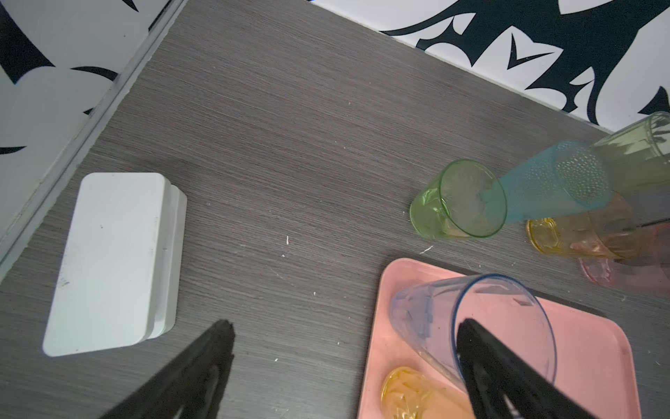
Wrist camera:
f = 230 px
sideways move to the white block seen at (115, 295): left: 0.187 m
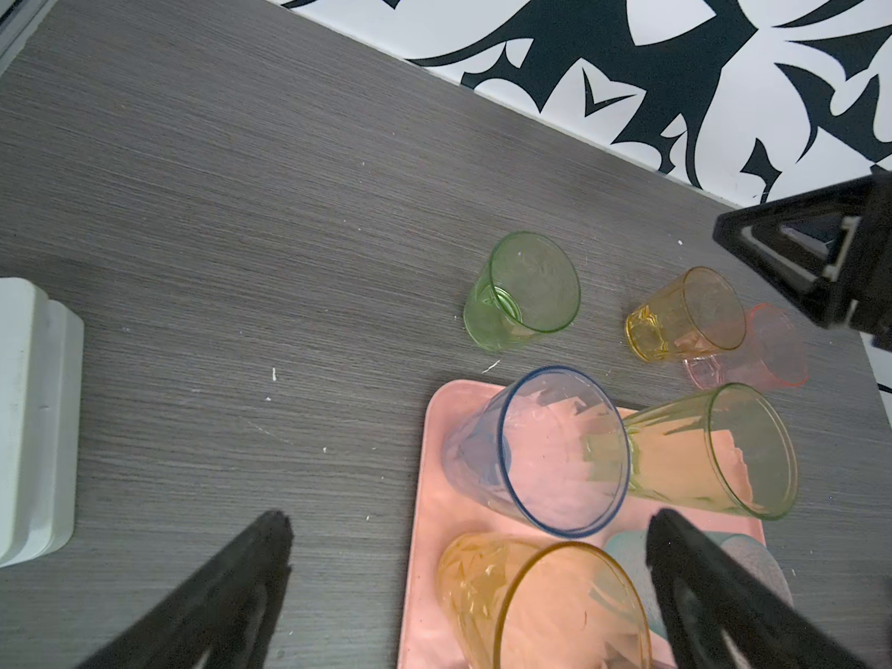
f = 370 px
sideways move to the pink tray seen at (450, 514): left: 0.010 m
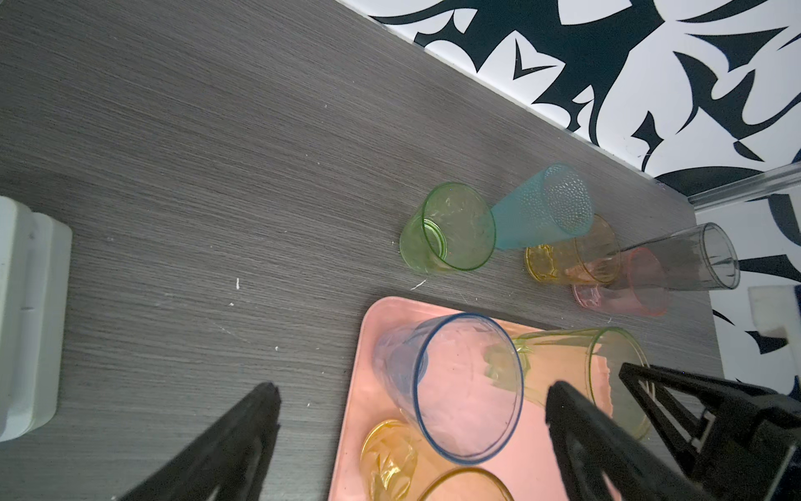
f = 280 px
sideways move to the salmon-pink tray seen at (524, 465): right: 0.138 m
